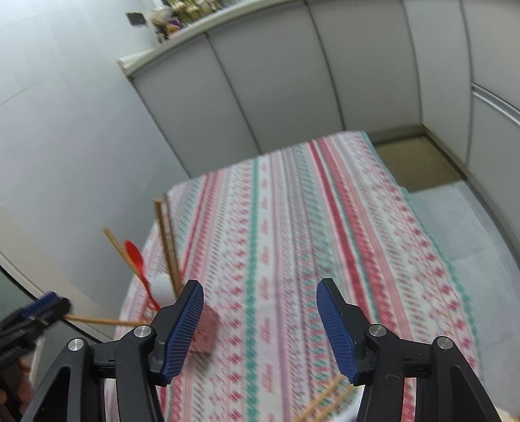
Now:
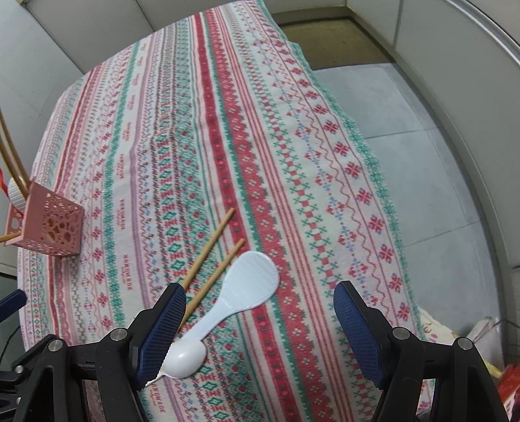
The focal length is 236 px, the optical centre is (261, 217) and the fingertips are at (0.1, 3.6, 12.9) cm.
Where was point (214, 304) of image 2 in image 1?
[349, 405]
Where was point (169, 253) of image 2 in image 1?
[314, 367]
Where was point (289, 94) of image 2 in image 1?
[408, 243]
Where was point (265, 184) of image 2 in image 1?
[395, 319]
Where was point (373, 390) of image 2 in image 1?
out of view
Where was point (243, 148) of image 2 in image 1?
[377, 290]
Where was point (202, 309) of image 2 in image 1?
[338, 409]
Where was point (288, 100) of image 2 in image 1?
[408, 249]
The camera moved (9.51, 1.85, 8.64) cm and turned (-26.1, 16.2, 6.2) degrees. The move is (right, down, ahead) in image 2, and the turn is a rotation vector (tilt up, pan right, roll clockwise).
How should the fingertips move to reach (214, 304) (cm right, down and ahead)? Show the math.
Same point in image 1: (349, 405)
Lens distortion: too large to triangulate
Depth ≈ 20.6 cm
Right of the camera ≈ -4.3 cm
Down from the camera ≈ 8.1 cm
Offset = (right, down, depth) - fingertips = (-4.3, 8.1, 20.6) - (0.1, 3.6, 12.9) = (-4.4, 4.5, 7.7) cm
If I closed now, would that point be between the fingertips? no
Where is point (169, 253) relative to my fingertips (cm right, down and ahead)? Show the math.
Same point in image 1: (314, 367)
Lens distortion: too large to triangulate
Depth ≈ 22.9 cm
Right of the camera ≈ -9.5 cm
Down from the camera ≈ 3.7 cm
Offset = (right, down, depth) - fingertips = (-9.5, 3.7, 22.9) - (0.1, 3.6, 12.9) = (-9.6, 0.1, 10.0) cm
If I closed now, would that point be between the fingertips? no
